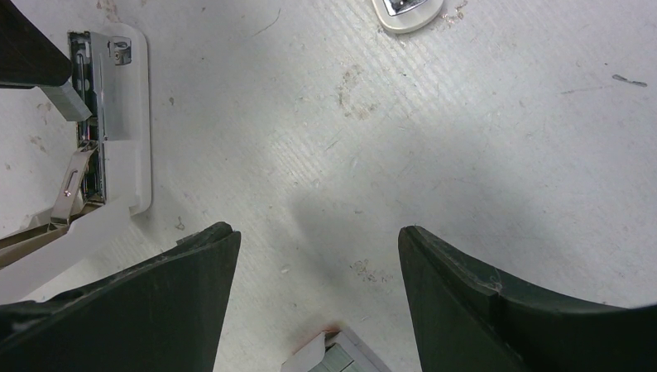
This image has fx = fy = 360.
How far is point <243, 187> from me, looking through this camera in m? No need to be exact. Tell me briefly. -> Somewhere near 0.19 meters.
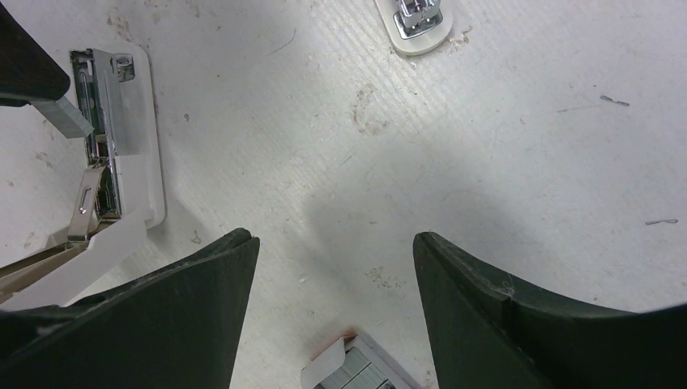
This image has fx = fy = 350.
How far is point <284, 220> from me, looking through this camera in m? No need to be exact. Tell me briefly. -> Somewhere near 0.20 meters.
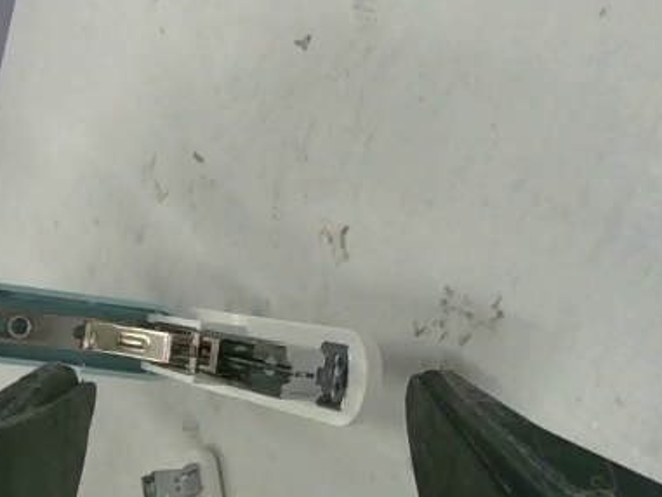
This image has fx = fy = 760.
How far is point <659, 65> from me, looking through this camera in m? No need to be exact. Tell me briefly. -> Somewhere near 0.22 meters.
